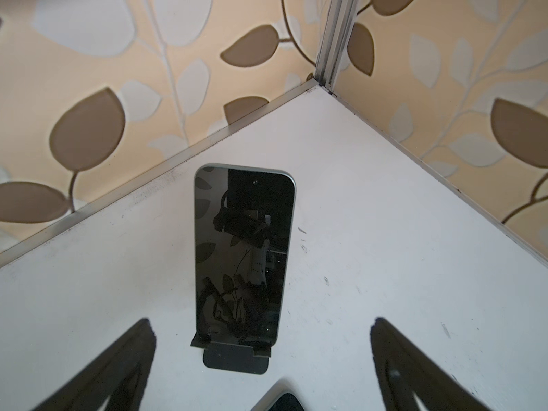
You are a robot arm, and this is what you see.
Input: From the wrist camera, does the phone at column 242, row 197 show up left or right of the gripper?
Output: Left.
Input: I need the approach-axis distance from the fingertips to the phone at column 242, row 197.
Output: 8.1 cm.
